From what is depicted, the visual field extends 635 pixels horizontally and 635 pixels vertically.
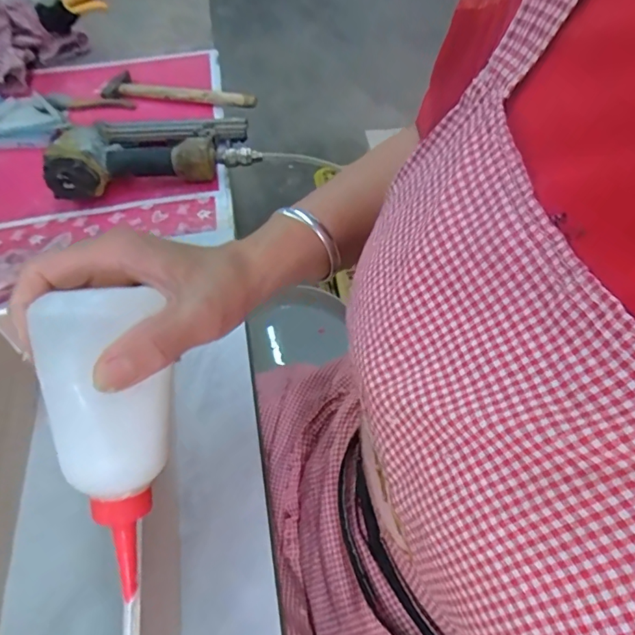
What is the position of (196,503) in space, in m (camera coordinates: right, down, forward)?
(-0.093, 0.142, 0.375)

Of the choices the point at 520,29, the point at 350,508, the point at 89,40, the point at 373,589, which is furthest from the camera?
the point at 89,40

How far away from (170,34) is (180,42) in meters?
0.036

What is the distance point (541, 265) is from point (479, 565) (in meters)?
0.107

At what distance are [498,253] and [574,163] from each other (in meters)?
0.039

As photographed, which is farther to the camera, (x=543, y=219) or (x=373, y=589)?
(x=373, y=589)

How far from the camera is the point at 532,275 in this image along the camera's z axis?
17.8cm

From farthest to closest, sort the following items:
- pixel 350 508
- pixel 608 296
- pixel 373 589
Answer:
1. pixel 350 508
2. pixel 373 589
3. pixel 608 296

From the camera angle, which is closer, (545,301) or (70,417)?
(545,301)

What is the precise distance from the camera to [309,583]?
41.9 cm

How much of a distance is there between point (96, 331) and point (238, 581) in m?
0.215

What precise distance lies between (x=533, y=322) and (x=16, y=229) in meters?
0.621

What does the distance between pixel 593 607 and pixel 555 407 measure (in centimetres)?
5.6

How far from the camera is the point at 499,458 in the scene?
0.548ft

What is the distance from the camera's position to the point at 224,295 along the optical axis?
0.859 ft

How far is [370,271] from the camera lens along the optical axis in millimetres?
283

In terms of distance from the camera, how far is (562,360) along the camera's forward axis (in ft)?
0.530

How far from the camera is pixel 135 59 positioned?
845 millimetres

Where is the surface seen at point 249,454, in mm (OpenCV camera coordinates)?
(-55, 111, 397)

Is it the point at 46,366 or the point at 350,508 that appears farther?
the point at 350,508

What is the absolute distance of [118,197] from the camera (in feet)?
1.999

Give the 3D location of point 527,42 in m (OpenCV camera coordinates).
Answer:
(0.087, -0.114, 0.204)

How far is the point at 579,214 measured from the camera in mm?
164
